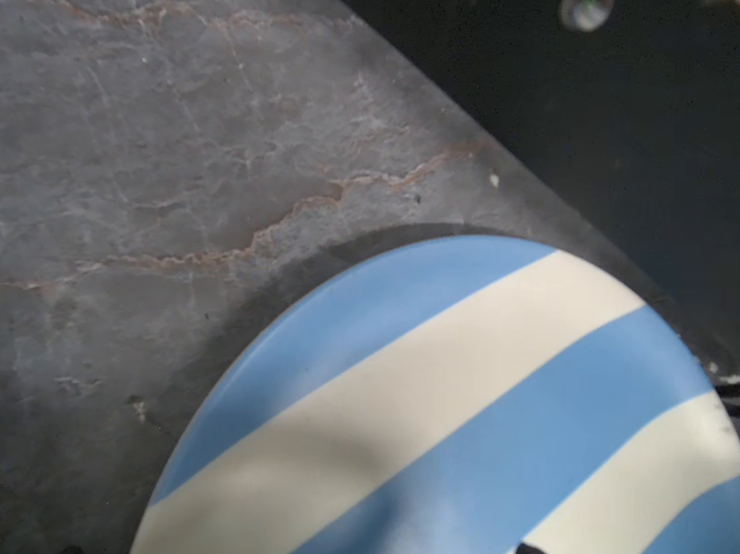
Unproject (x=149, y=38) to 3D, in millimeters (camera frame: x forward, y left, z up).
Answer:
(114, 57, 58)

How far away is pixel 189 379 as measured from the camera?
0.338 ft

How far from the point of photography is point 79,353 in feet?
0.31

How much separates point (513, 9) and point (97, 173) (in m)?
0.10

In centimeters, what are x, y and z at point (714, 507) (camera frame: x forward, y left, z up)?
(16.2, -11.1, -7.1)

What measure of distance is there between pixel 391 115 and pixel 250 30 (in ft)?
0.15

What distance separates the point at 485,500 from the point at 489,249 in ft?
0.22

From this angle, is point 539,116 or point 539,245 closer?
point 539,116

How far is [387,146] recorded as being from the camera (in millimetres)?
139

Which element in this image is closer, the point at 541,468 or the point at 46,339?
the point at 46,339

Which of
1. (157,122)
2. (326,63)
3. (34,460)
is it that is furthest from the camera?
(326,63)

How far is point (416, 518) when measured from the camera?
118 millimetres

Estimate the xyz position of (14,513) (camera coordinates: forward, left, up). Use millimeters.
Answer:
(83, 75, -47)

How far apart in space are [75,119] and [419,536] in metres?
0.13

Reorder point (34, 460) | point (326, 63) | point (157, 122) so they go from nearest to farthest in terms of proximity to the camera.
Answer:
1. point (34, 460)
2. point (157, 122)
3. point (326, 63)

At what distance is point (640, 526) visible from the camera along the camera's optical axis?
15.2 centimetres

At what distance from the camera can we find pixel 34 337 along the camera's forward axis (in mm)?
90

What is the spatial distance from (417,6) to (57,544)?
134mm

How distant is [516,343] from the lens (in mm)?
140

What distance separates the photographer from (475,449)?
0.13 metres

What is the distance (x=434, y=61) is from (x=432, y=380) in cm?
7.5

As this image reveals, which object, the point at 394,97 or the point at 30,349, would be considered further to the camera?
the point at 394,97

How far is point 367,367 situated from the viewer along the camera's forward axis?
11.8cm
